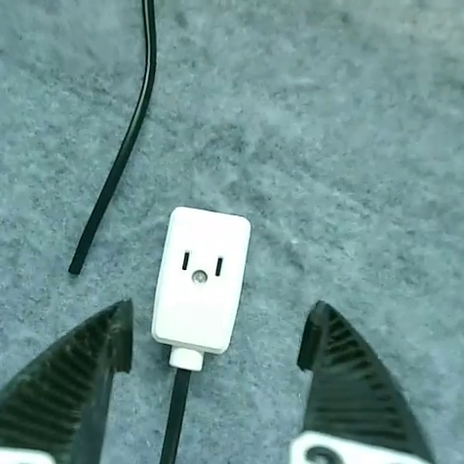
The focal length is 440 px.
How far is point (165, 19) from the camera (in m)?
0.193
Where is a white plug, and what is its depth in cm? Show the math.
Location: (206, 244)
Edges: (184, 369), (213, 212)
Apparent size = sqrt((213 - 184)^2 + (369 - 212)^2) = 160 px
True size ≈ 5.9 cm
Distance from the camera = focal length * true size / apparent size = 440 * 5.9 / 160 = 16.2 cm
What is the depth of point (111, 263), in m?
0.184
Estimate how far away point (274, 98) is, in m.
0.184
